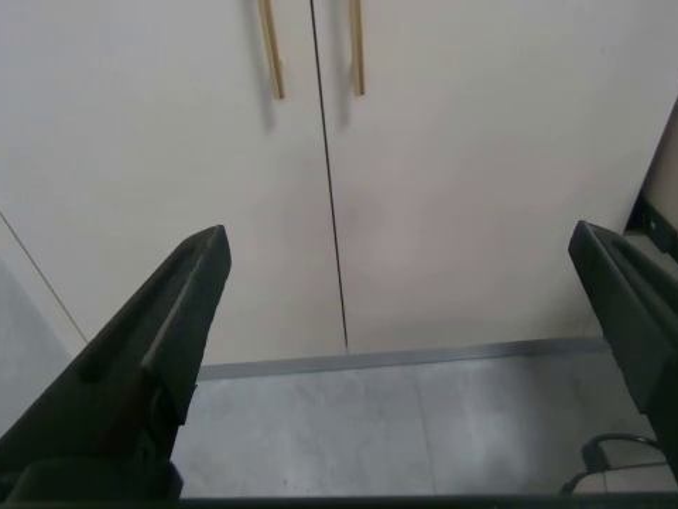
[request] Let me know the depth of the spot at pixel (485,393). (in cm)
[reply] 83.6cm
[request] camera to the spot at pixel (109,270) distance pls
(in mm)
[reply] 629mm
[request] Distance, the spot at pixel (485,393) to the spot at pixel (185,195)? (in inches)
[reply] 24.6in
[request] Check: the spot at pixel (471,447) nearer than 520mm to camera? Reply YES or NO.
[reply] NO
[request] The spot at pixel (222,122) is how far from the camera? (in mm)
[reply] 507mm
